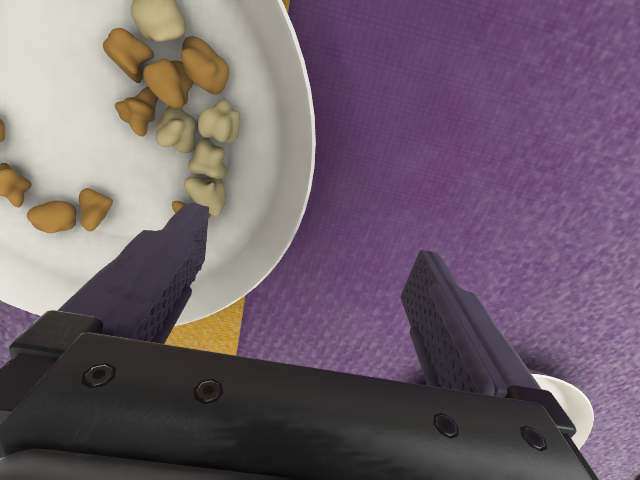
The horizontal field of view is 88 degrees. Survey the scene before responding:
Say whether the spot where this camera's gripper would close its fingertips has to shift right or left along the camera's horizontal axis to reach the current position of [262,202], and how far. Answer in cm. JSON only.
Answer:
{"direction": "left", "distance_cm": 3.4}

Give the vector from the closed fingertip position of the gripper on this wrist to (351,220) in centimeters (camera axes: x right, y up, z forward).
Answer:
(2.7, 2.1, 9.0)

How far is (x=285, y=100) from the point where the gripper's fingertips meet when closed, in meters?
0.087

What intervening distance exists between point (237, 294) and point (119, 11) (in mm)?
172

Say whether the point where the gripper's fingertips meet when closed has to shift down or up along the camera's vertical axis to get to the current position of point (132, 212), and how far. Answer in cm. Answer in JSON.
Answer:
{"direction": "up", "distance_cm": 2.6}

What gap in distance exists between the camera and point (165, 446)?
4.8cm

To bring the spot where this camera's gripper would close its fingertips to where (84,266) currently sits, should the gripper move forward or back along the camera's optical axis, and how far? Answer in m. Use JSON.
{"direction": "forward", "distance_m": 0.088}

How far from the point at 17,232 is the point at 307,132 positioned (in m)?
0.216

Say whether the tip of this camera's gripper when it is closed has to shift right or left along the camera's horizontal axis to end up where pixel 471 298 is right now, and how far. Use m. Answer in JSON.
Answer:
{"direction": "right", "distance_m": 0.060}

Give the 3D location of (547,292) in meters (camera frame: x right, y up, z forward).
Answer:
(0.188, -0.043, 0.275)

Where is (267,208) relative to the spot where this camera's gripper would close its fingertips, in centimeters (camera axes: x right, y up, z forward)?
(-3.0, 2.7, 6.3)

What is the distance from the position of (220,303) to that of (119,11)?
176 millimetres

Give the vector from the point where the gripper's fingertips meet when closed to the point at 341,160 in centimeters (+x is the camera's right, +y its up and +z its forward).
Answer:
(1.8, 6.0, 6.9)

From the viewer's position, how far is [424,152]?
0.724 ft

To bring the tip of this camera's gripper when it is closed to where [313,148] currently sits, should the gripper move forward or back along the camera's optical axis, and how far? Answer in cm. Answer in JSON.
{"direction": "forward", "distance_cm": 2.1}

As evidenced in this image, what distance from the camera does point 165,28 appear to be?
0.166 metres

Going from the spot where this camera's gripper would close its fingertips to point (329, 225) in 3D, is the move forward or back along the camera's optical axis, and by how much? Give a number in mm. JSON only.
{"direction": "forward", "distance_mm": 92}

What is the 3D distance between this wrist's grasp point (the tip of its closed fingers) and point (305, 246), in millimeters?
100

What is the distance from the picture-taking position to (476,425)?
0.205ft

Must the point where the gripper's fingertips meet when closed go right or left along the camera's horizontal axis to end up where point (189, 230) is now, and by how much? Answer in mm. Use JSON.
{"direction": "left", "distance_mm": 44}
